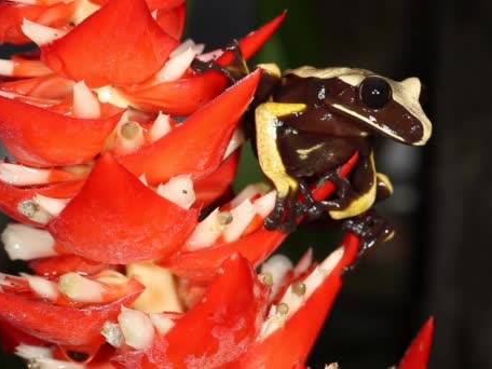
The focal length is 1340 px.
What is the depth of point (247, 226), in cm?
30.9
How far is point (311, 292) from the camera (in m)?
0.316
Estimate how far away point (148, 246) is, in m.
0.292
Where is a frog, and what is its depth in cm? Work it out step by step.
Position in the image: (329, 139)
Edges: (316, 217), (349, 68)
Size in pixels = sqrt((349 - 316)**2 + (217 - 68)**2) = 153 px
True size ~ 3.5 cm
Distance = focal length * true size / size in pixels = 1340 * 3.5 / 153 = 30.7 cm
